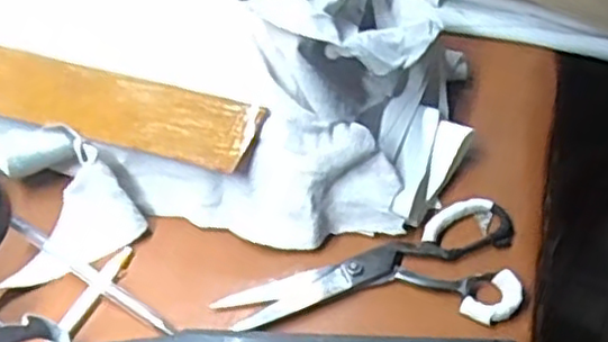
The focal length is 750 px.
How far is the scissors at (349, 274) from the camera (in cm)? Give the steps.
Edges: (212, 305), (524, 299)
True span across the line of sight ≈ 20.0 cm
Span in pixels = √((524 - 212)² + (305 - 299)²) = 312 px
Depth = focal length · true span / span in pixels = 750 · 20.0 / 312 = 48.1 cm
